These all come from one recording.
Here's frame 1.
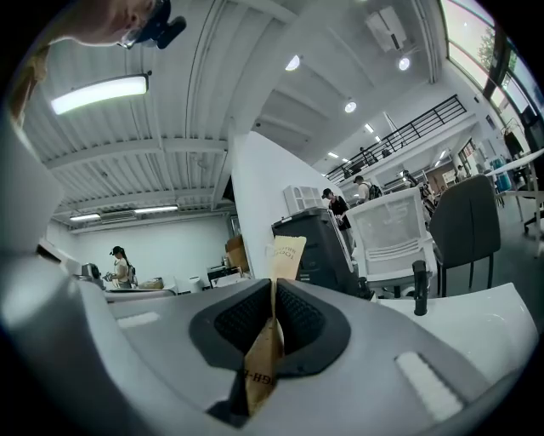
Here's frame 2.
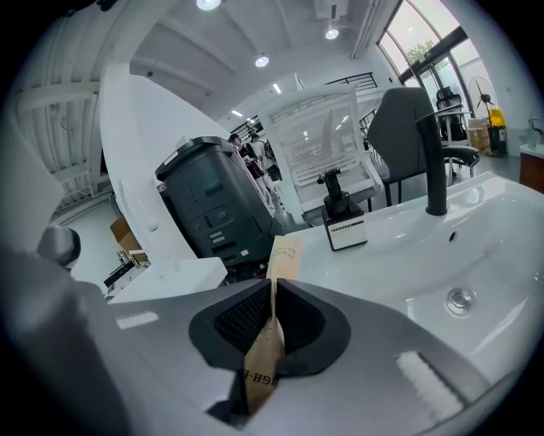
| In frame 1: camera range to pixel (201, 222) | 4.1 m |
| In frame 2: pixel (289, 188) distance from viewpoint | 0.6 m |
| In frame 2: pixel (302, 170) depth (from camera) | 0.6 m |
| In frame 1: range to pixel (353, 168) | 5.2 m |
